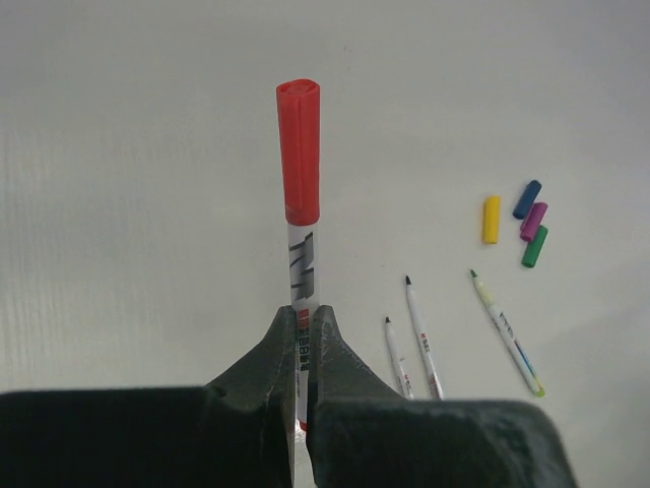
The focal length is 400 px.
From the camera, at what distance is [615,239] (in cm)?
43.1

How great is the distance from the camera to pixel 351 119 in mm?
299

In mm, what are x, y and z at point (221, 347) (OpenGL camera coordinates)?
(-67, -61, -243)

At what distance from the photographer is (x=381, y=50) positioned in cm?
31.7

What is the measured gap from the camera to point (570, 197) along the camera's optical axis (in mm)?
404

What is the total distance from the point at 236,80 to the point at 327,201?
0.10 m

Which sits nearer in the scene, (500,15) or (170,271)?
(170,271)

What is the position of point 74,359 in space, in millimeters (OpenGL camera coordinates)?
(-137, -60, -210)

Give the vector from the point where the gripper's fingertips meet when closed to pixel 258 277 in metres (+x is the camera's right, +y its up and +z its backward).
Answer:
(-0.038, 0.006, -0.109)

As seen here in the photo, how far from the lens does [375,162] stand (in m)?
0.30

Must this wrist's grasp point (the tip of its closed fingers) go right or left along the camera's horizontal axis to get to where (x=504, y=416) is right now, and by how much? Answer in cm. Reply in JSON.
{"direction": "right", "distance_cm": 2.2}

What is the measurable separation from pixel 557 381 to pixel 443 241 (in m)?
0.18

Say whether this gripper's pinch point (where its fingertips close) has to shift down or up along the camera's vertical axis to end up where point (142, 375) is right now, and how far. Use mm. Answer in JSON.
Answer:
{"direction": "down", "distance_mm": 48}

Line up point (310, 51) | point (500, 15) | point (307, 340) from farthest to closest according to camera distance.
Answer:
1. point (500, 15)
2. point (310, 51)
3. point (307, 340)

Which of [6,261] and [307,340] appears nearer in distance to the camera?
[307,340]

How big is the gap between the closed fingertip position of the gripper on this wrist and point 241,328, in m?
0.12

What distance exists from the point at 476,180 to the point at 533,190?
64 millimetres

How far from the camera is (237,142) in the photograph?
25.9 centimetres

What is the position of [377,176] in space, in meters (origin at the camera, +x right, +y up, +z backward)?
(0.036, 0.055, -0.304)

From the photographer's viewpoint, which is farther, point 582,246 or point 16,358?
point 582,246

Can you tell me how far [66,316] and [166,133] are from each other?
118mm

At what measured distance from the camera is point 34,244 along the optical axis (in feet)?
0.68

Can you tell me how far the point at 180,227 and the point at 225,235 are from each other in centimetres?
2.8

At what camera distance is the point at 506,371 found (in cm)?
34.3

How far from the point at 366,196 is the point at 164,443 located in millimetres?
276

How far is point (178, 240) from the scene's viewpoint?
0.24 metres

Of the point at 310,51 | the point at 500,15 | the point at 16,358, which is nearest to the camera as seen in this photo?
the point at 16,358
